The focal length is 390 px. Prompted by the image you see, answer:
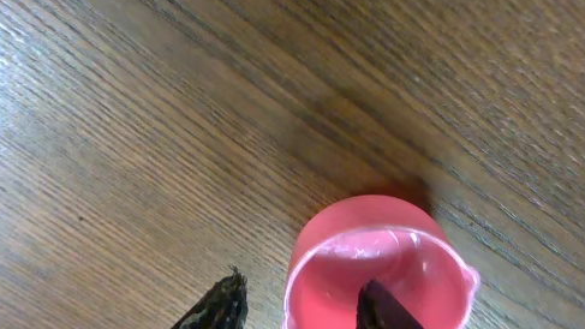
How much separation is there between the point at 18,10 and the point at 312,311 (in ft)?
0.367

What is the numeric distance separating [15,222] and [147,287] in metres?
0.045

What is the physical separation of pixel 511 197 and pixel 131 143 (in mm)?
109

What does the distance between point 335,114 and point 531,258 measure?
7.4cm

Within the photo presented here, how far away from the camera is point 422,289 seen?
0.110 metres

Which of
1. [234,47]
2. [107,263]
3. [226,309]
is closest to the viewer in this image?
[226,309]

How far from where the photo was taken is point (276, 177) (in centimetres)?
11.2

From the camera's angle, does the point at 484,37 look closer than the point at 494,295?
Yes

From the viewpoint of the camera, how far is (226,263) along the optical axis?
0.123m

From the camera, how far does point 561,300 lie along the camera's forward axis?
11.8cm

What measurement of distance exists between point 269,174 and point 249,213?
1.4cm

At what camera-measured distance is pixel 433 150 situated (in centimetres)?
10.5

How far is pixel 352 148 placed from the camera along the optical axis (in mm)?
107

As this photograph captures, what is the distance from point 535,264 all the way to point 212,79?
0.358 feet

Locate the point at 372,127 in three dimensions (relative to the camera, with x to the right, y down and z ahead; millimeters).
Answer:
(22, -10, 105)

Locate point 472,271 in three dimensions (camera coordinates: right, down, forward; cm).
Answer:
(5.5, 3.3, 11.7)

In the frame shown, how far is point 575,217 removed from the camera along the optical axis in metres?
0.109

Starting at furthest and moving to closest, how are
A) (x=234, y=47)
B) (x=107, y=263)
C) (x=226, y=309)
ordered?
(x=107, y=263), (x=234, y=47), (x=226, y=309)

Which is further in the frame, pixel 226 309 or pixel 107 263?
pixel 107 263

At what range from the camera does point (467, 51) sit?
0.316 ft

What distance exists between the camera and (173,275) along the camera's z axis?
0.126 meters

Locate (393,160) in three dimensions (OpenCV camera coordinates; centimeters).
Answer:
(2.8, -0.1, 10.7)
